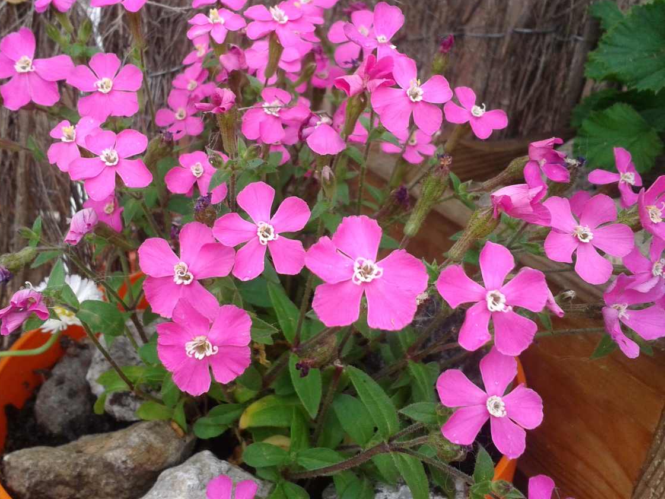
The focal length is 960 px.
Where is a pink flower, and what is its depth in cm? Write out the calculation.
Location: (364, 278)
Endpoints: (314, 244), (414, 311)
Size in pixels = √((414 - 314)² + (311 - 244)²) = 120 px
Real size ≈ 3.1 cm
Distance = focal length × real size / size in pixels = 960 × 3.1 / 120 = 24.8 cm
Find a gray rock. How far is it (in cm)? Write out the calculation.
Location: (121, 358)
Endpoints: (112, 415), (128, 320)
Size in pixels = √((128 - 112)² + (415 - 320)²) = 96 px
Real size ≈ 3.6 cm
Distance = focal length × real size / size in pixels = 960 × 3.6 / 96 = 36.0 cm
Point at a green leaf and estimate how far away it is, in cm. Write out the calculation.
Location: (375, 401)
Endpoints: (352, 366), (394, 433)
Size in pixels = √((394 - 352)² + (433 - 366)²) = 79 px
Real size ≈ 2.3 cm
Distance = focal length × real size / size in pixels = 960 × 2.3 / 79 = 27.9 cm
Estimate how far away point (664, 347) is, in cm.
30.8
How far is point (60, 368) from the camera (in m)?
0.364
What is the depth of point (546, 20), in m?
0.448
